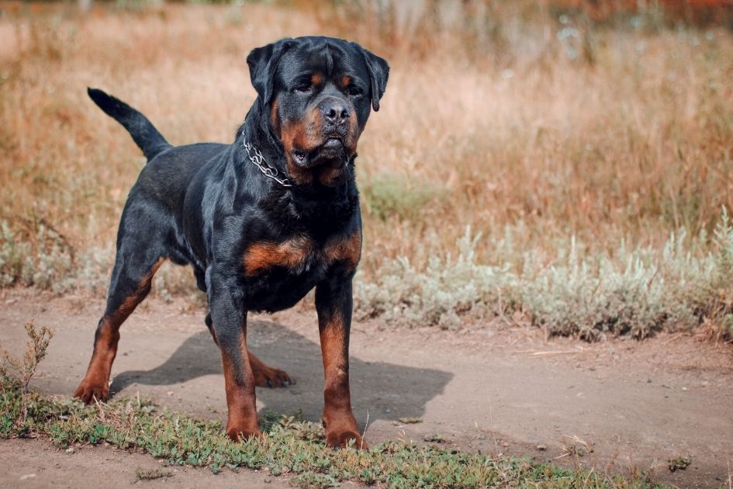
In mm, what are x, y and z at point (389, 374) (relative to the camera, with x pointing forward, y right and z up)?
(5113, 143, -801)

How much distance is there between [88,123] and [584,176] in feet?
19.0

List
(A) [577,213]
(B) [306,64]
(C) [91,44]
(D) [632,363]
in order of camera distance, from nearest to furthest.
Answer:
(B) [306,64] < (D) [632,363] < (A) [577,213] < (C) [91,44]

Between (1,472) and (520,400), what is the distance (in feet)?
8.73

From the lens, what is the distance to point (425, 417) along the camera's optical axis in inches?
173

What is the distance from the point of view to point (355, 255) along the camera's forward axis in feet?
12.7

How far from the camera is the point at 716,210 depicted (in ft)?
21.7

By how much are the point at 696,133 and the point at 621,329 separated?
9.72ft

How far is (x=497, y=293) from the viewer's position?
5879mm

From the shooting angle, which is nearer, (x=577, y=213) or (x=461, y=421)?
(x=461, y=421)

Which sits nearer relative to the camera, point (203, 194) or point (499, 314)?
point (203, 194)

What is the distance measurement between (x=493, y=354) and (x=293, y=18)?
40.2 feet

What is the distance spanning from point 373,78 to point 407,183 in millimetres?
3355

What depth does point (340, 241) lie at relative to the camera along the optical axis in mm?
3801

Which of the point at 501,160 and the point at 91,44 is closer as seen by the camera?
the point at 501,160

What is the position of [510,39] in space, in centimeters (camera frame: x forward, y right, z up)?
(1138, 198, 281)

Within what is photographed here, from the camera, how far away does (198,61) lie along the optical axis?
1296 centimetres

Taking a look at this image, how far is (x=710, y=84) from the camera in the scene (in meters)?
8.37

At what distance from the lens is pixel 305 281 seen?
12.5 feet

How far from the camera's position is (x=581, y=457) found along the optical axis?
384 cm

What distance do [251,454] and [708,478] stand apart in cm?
201

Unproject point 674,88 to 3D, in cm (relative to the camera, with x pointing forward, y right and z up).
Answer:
(884, 328, 167)

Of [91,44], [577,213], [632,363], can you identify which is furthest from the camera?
[91,44]
